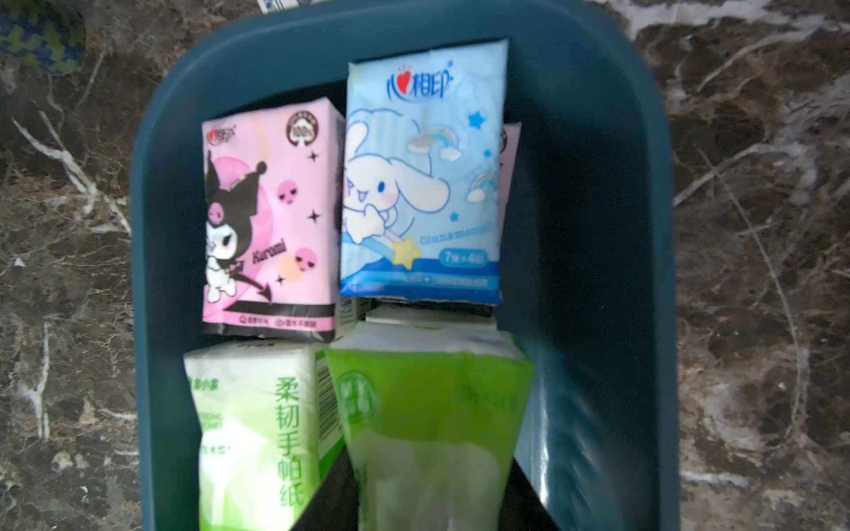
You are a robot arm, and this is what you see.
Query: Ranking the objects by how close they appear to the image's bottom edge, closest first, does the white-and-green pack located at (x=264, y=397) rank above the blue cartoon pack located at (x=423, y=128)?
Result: Yes
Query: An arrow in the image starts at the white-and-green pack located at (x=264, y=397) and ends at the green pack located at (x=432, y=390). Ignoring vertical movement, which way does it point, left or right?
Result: Right
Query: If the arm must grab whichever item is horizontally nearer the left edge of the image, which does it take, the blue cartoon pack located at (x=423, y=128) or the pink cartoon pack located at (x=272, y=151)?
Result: The pink cartoon pack
